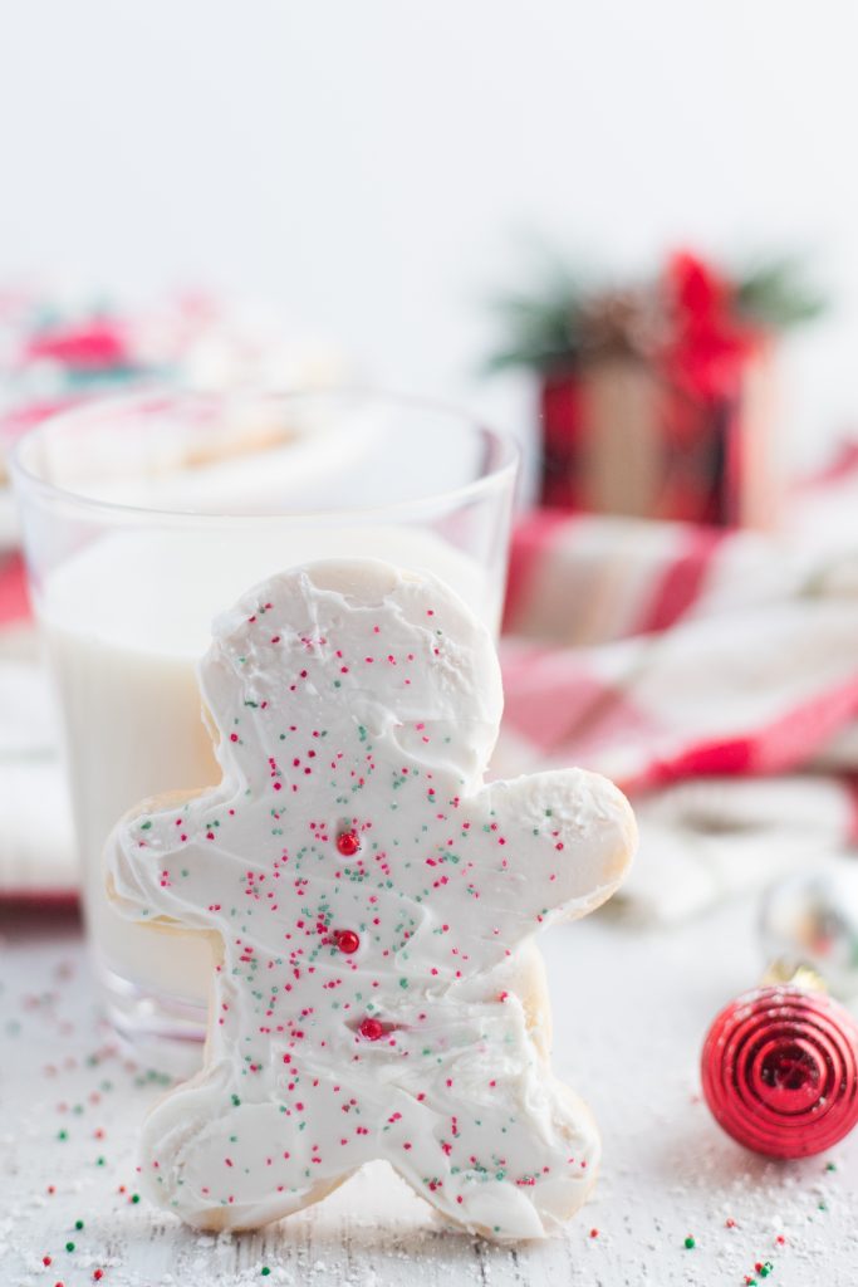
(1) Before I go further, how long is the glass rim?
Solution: Approx. 0.086 m.
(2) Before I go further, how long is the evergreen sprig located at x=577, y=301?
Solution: Approx. 0.085 m.
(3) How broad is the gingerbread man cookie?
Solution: Approx. 0.073 m.
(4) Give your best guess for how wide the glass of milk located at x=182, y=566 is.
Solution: Approx. 0.085 m.
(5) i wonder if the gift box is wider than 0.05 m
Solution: Yes.
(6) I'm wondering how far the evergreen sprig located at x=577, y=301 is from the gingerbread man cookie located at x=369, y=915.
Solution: Approx. 0.333 m.
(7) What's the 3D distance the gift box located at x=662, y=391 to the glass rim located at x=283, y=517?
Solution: Approx. 0.276 m.
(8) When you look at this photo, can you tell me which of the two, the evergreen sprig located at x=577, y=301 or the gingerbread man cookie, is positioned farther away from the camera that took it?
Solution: The evergreen sprig.
